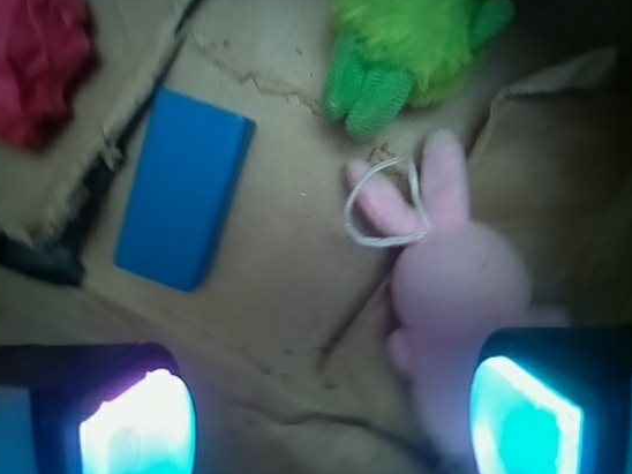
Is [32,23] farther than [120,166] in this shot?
No

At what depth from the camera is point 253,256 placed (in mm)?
143

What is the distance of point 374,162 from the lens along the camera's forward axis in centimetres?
12.9

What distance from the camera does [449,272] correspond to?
0.368 feet

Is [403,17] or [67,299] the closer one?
[403,17]

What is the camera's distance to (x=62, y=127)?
0.446 feet

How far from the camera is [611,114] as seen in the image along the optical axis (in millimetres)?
113

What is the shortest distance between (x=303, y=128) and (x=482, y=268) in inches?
2.91

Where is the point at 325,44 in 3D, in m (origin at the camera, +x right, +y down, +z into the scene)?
(0.003, -0.065, 0.125)

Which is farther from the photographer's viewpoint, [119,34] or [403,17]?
[119,34]

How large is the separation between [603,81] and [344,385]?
0.14 metres

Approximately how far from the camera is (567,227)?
0.12 meters

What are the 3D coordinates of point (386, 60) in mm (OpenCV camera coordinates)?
(19, -47, 99)

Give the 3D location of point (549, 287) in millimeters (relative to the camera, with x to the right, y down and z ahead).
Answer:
(80, 17, 127)

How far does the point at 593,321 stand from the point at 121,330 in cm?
17.5

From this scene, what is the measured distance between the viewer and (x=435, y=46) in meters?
0.10

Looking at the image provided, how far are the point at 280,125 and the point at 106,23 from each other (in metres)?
0.07

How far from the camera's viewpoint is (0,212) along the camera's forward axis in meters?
0.14

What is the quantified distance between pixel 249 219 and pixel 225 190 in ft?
0.06

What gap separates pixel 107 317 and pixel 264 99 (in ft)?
0.34

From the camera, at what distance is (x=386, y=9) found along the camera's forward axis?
95mm
